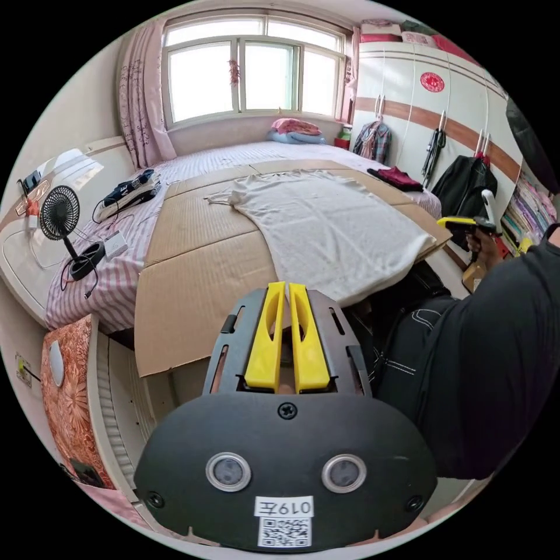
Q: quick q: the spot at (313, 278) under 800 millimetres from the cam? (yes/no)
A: yes
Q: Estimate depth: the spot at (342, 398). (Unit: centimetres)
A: 4.9 centimetres
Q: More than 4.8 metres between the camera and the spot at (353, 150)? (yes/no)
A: no
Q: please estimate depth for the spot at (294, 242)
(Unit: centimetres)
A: 43.2 centimetres
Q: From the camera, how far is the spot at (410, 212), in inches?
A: 25.5 inches
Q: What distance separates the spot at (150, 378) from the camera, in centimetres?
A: 22.2 centimetres
